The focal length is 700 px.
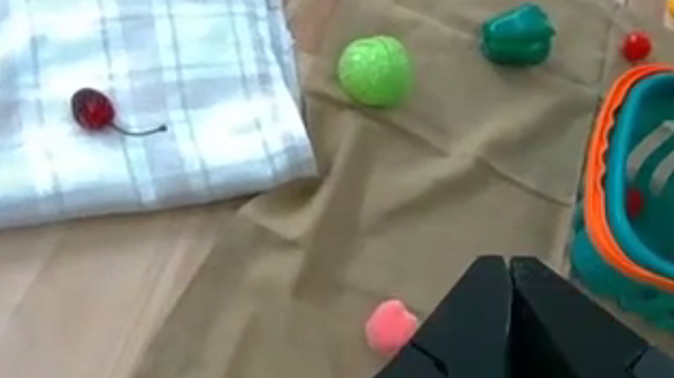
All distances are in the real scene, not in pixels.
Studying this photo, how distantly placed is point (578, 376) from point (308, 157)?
37.4cm

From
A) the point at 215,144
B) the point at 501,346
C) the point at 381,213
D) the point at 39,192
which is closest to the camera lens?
the point at 501,346

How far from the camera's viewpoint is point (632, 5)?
0.609 metres

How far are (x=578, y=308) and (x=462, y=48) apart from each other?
0.475m

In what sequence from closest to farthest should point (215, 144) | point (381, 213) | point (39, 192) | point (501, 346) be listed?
point (501, 346) → point (39, 192) → point (215, 144) → point (381, 213)

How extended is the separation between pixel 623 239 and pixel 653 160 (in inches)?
5.82

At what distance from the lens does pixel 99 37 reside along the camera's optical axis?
44.2 centimetres

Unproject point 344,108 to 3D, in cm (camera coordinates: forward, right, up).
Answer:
(48.3, 0.7, 5.5)

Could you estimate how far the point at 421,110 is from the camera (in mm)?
501

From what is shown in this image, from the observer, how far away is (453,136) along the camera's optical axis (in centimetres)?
49.8

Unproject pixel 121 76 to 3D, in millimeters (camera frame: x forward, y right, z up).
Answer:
(437, -125, 67)

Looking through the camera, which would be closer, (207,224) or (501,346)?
(501,346)

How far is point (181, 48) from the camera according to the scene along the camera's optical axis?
451mm

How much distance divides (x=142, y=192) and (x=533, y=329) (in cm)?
35.7

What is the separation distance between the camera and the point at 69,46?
43.6 centimetres

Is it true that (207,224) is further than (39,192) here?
Yes

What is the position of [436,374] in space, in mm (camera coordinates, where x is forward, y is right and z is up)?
(67, 10, -18)

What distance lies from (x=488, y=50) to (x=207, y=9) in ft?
0.682

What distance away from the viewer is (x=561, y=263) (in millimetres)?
477

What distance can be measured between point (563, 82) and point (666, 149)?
0.327 feet

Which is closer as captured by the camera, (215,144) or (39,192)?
(39,192)

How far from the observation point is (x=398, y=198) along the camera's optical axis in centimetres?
46.7

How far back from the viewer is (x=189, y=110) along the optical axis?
439 millimetres
